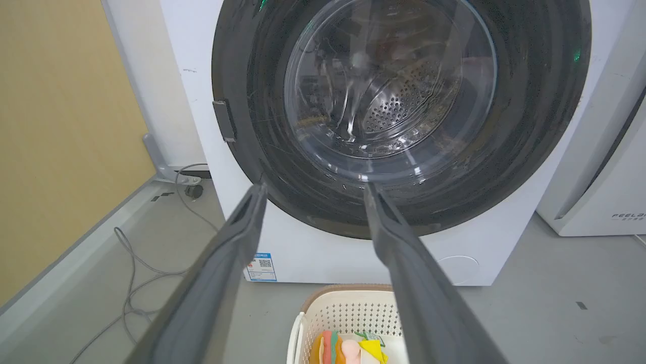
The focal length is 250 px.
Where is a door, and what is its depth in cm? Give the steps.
Position in the image: (529, 126)
Endpoints: (217, 119), (570, 119)
Size in pixels = 570 - 217 = 353 px
True size ≈ 48.4 cm
Depth = focal length × true size / size in pixels = 250 × 48.4 / 353 = 34.3 cm
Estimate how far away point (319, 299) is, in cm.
46.1
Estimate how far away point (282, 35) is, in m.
0.32
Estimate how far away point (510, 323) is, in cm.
53.5
